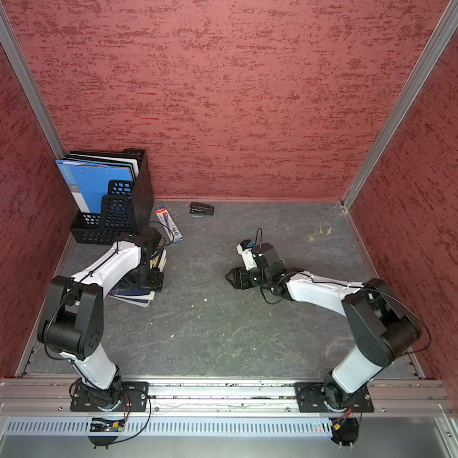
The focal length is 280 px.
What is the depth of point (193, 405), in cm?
74.8
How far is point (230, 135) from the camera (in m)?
1.009
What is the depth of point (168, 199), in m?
1.268
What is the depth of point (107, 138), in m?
1.026
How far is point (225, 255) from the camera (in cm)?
105.5
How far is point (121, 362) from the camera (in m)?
0.817
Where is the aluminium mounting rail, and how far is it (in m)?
(193, 398), 0.768 m
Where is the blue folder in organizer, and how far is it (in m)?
(88, 183), 0.940 m
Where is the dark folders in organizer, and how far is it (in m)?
(94, 157), 0.926 m
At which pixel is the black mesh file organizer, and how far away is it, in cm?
(128, 205), 88.2 cm
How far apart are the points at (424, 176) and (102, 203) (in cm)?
100.9
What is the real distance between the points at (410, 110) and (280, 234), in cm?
59.1
